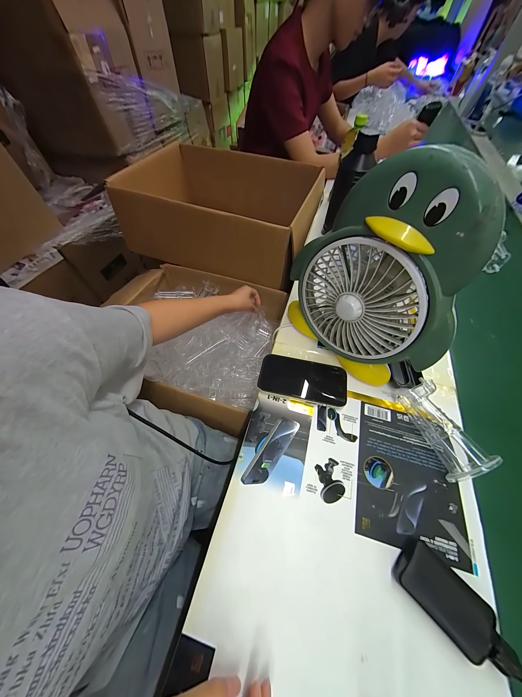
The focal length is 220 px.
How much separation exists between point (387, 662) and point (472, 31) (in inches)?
116.03

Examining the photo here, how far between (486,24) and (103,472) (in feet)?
9.39

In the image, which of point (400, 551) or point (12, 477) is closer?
point (12, 477)

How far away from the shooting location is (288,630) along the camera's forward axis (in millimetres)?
246

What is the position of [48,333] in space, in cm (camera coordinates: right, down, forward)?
(-18.1, -1.3, 18.8)

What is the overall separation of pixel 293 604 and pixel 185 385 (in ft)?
1.53

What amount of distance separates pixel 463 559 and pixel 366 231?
0.43m

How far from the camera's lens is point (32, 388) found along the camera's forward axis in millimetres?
166

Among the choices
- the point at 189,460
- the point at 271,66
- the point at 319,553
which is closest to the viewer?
the point at 319,553

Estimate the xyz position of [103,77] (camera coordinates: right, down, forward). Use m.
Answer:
(-0.738, -1.264, 1.031)

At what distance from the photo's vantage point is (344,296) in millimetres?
320

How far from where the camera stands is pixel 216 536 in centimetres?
28.2

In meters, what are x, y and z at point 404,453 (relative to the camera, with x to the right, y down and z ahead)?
(0.221, 0.161, 0.340)

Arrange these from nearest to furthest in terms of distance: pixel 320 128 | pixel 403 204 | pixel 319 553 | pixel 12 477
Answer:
1. pixel 12 477
2. pixel 403 204
3. pixel 319 553
4. pixel 320 128

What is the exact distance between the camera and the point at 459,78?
144.8 centimetres

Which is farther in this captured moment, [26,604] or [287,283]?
[287,283]

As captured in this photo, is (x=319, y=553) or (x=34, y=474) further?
(x=319, y=553)

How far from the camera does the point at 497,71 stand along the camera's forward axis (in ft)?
3.42

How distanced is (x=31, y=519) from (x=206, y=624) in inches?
8.74

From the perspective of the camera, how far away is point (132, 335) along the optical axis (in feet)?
1.11

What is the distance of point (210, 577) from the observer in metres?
0.26

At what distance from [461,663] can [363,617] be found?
0.10 meters

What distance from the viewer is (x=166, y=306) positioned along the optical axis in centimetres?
44.1
